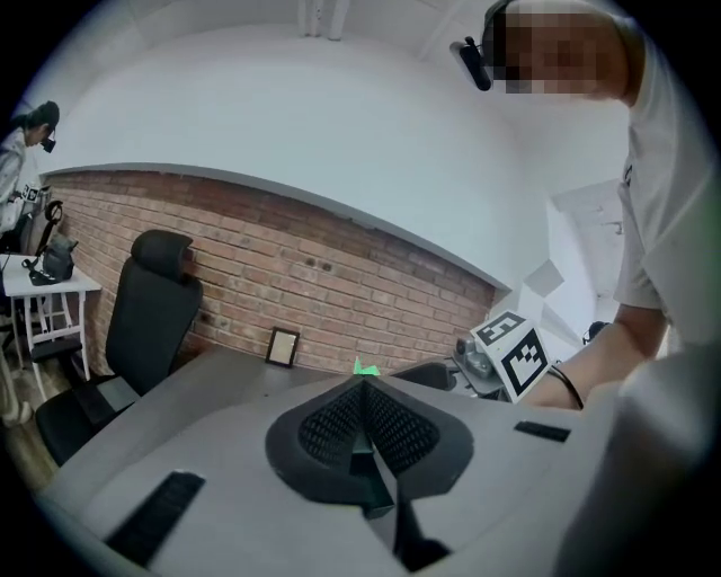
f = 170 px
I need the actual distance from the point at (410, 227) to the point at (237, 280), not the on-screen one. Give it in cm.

75.5cm.

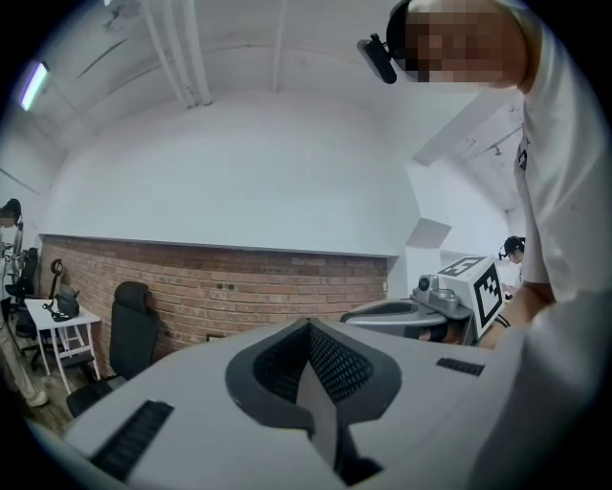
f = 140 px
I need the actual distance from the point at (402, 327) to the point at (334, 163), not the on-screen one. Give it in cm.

108.2cm.

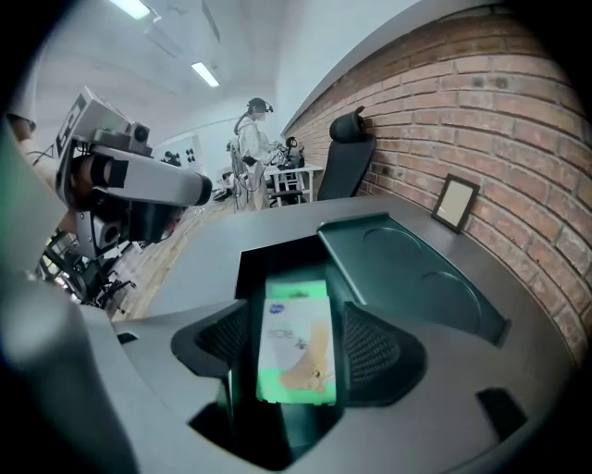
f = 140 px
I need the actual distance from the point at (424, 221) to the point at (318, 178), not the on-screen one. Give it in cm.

134.9cm.

